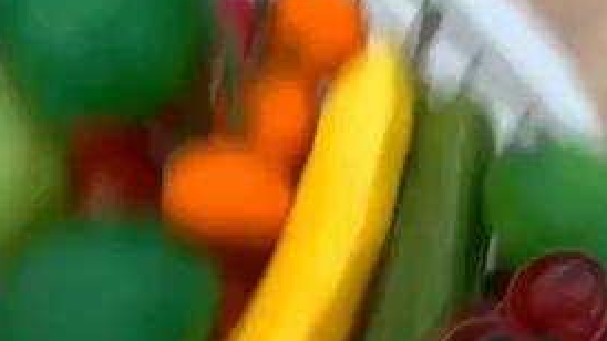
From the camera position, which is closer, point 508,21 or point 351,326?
point 351,326

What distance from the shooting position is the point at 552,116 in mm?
393

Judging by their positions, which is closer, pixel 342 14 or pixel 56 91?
pixel 56 91

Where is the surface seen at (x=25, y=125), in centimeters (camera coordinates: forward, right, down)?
(26.2, -8.8, -1.4)

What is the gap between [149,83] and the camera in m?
0.260

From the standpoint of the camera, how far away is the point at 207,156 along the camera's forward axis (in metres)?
0.261

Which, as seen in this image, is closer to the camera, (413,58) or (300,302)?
(300,302)

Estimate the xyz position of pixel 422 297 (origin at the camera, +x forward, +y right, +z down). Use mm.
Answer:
(245, 41, 44)

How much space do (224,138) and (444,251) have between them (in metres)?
0.089

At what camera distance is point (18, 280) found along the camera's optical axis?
0.821ft

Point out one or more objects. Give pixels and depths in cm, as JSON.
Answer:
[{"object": "cucumber", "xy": [422, 242], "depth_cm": 25.3}]

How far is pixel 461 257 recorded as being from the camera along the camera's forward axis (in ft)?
0.820

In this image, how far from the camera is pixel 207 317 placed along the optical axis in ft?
0.831

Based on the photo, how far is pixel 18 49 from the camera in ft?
0.824

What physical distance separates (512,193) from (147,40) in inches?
5.10

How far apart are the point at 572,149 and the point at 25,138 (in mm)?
181

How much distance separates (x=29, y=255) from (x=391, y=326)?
0.120 meters

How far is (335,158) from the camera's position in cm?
25.9
